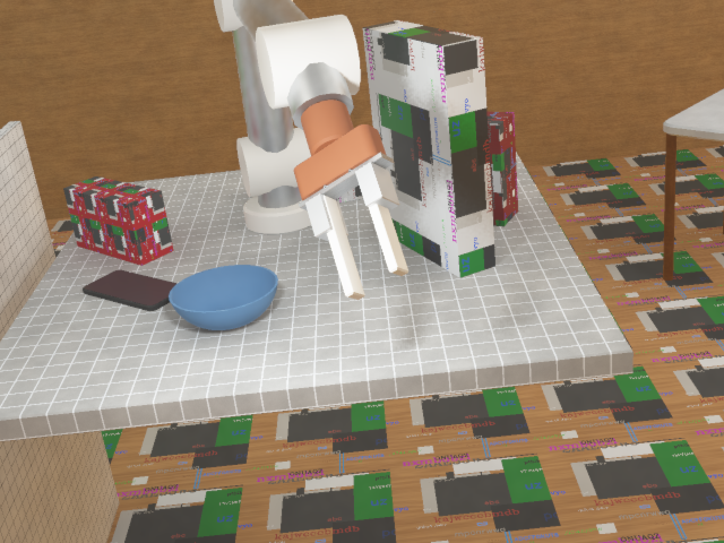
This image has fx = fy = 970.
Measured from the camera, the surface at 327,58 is 104.0 centimetres away.
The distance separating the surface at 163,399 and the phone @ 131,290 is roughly 29.7 centimetres.
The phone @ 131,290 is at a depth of 130.1 centimetres.
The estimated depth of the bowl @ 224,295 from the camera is 124.3 centimetres.
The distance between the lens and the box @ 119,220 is 138.8 centimetres.
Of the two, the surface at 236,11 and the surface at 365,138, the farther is the surface at 236,11.
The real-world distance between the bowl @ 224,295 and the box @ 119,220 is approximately 24.8 centimetres.
